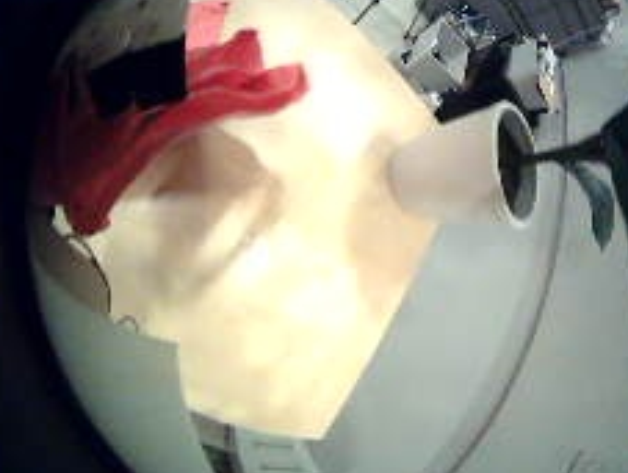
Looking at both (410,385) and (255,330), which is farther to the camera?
(410,385)

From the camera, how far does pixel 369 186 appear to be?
347 mm

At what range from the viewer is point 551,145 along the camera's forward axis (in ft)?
1.516

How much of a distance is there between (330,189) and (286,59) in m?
0.232

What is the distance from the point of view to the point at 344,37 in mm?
293

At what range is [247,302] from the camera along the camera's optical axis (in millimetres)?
322

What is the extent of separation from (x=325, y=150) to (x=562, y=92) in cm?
152.4

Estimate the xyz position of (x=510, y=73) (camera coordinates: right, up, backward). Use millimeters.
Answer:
(790, 733, -443)

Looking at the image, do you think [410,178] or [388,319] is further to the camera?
[388,319]

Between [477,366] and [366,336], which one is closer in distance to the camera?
[366,336]

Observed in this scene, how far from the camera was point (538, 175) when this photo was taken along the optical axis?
7.41 inches

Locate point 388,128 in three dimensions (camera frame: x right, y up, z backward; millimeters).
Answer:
(129, 205, -342)

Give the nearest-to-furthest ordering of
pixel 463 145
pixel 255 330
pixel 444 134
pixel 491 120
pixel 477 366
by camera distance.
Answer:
pixel 491 120 < pixel 463 145 < pixel 444 134 < pixel 255 330 < pixel 477 366

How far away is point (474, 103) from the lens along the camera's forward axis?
2.282 feet

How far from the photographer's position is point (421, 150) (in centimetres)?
26.8

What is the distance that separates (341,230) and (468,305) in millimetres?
648

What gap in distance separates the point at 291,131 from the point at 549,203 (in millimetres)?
917

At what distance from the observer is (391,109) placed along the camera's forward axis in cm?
33.7

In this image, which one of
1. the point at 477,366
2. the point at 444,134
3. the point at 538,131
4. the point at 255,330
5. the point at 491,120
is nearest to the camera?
the point at 491,120

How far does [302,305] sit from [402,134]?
0.363 m

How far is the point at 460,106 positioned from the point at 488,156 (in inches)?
40.24

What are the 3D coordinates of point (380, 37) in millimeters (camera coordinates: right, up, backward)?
(323, 1399, -1020)

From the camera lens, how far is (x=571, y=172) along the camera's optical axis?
10.0cm
